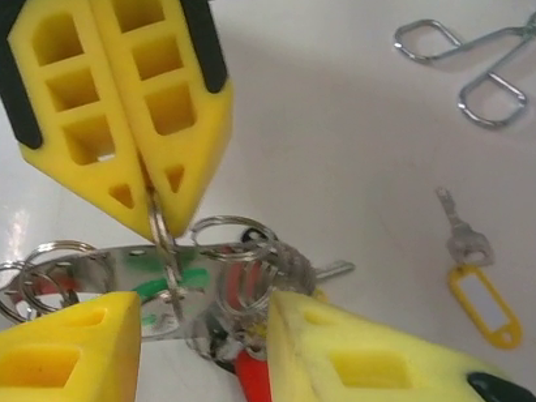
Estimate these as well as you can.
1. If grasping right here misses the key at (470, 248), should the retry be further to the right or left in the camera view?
right
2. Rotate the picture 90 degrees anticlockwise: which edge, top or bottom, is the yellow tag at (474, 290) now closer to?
top
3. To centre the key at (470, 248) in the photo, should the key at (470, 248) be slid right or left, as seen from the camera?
left
